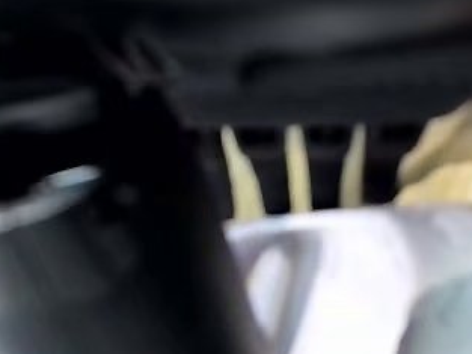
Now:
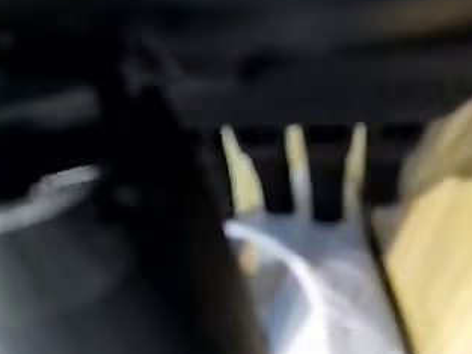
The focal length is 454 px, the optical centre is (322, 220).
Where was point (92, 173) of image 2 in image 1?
on the gripper
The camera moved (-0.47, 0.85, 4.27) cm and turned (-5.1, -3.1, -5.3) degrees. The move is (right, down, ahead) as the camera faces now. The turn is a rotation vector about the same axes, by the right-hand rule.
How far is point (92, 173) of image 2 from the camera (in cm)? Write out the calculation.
In image 1: it moves with the camera, so can't triangulate
Estimated depth: about 5.5 cm
